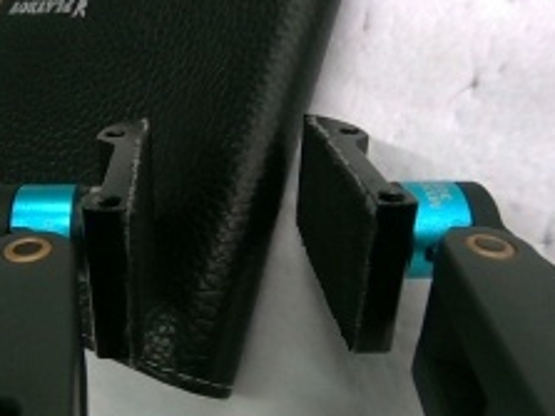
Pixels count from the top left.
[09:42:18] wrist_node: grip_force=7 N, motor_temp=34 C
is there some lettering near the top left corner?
yes, there is
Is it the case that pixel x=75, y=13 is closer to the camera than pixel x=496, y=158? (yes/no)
no
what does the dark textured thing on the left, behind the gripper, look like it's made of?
black leather, or something like it
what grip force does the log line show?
7 N
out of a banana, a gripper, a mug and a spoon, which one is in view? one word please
gripper
